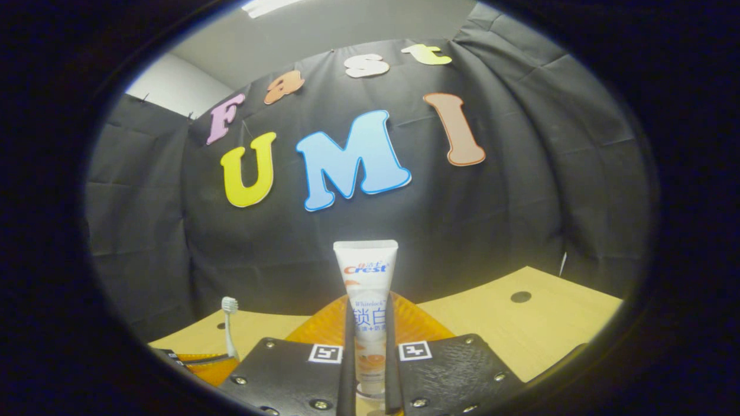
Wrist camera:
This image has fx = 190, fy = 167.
Input: From where the camera is, is the spot at pixel (359, 287) the more distant one compared to the spot at pixel (289, 129)?
Output: No
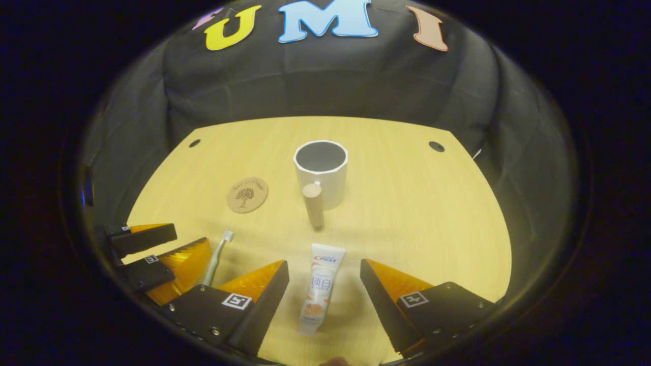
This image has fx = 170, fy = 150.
Input: From where the camera is, is the spot at pixel (319, 302) the more distant one compared to the spot at pixel (248, 183)?
Output: No
